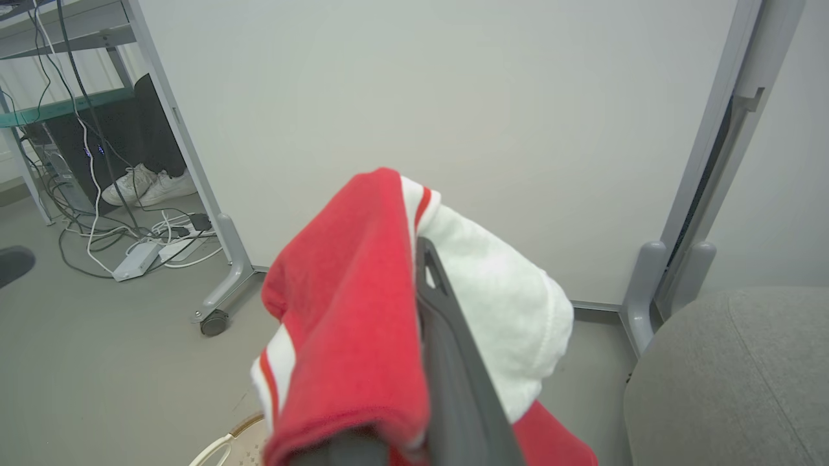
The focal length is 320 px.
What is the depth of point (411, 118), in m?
0.550
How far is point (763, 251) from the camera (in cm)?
51.8
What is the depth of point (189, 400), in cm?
62.6
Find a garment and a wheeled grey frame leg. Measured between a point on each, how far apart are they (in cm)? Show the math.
Garment: pixel (162, 154), depth ≈ 148.5 cm
Wheeled grey frame leg: pixel (211, 318), depth ≈ 75.8 cm
Difference across the image ≈ 91.6 cm
Depth difference = 148.5 - 75.8 = 72.7 cm
Straight-line distance = sqrt(difference across the image^2 + depth difference^2) = sqrt(91.6^2 + 72.7^2) = 116.9 cm
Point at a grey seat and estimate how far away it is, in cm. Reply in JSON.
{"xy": [726, 395], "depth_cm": 25.7}
